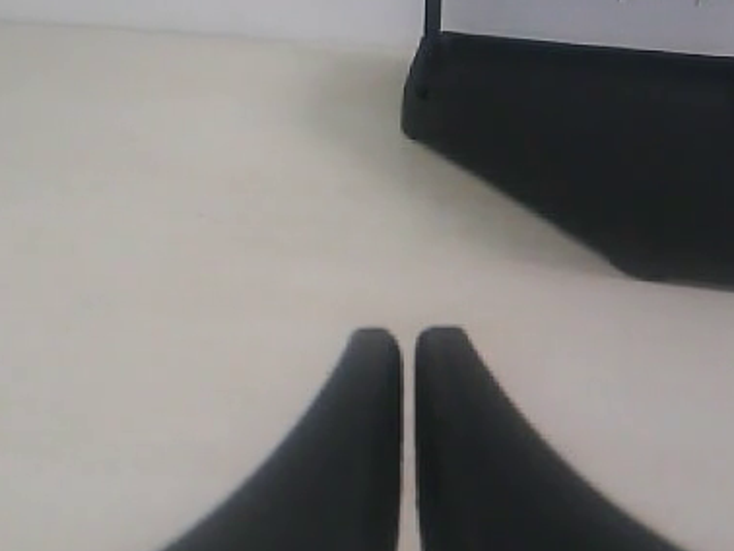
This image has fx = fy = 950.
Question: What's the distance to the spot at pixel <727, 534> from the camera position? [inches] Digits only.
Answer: 13.4

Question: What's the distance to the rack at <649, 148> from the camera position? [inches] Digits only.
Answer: 21.1

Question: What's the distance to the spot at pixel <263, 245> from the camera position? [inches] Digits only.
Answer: 19.0

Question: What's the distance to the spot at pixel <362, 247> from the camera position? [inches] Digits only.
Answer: 19.0

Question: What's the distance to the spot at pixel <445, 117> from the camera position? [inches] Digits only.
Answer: 22.4

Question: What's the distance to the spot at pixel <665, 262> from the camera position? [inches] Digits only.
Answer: 18.0

